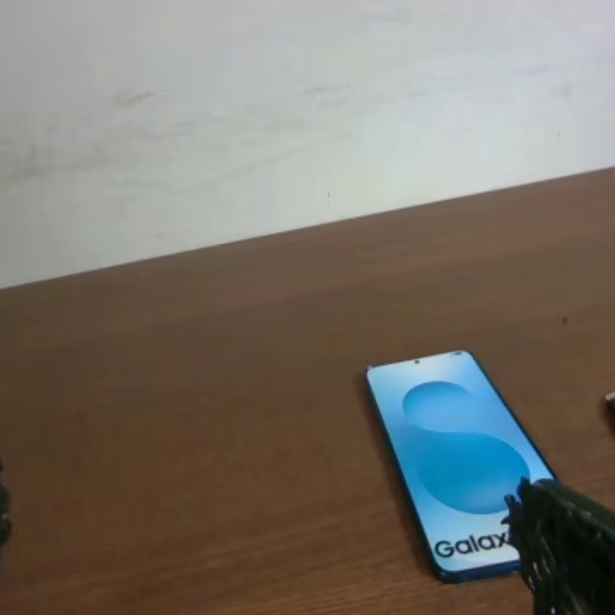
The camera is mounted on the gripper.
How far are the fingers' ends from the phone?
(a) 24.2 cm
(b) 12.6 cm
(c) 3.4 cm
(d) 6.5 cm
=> (a)
